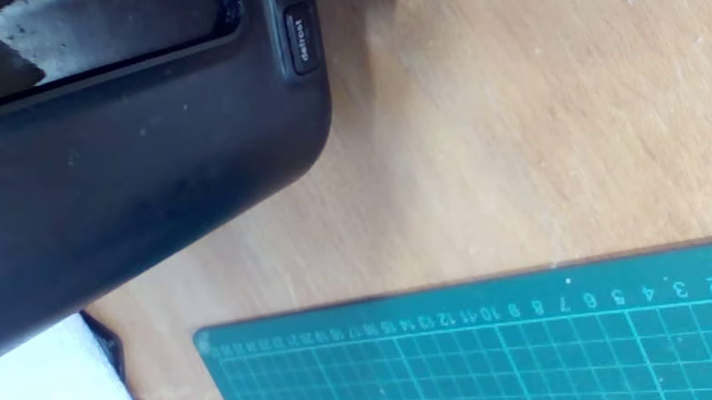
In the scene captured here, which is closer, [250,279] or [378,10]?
[378,10]

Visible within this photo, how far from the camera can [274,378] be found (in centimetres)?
48.3

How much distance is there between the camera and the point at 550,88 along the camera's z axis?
0.287 metres

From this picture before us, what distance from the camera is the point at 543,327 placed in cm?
33.5

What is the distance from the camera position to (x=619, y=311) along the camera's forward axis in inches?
12.08

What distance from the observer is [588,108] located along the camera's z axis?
0.281 meters

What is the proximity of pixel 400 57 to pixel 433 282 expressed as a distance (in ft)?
0.408

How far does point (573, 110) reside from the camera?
285 millimetres

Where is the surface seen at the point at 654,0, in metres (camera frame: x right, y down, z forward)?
(0.115, -0.077, 0.250)

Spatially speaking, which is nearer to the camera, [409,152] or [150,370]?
[409,152]

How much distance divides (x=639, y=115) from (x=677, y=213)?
0.148 ft

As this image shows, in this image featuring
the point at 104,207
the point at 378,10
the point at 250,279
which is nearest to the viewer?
the point at 104,207

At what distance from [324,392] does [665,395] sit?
8.83 inches

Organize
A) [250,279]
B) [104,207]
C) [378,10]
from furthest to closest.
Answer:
[250,279] > [378,10] > [104,207]

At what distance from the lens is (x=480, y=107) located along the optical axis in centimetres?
31.1

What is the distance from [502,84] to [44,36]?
0.183 m

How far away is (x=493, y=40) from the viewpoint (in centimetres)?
29.4

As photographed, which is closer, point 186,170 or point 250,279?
point 186,170

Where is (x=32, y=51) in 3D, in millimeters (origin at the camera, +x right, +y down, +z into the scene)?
(-95, -44, 207)

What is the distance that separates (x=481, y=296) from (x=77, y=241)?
0.202m

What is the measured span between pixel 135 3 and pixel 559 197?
0.637 ft

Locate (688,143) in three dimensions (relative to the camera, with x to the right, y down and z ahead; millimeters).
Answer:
(133, -22, 263)

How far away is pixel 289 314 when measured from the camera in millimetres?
449
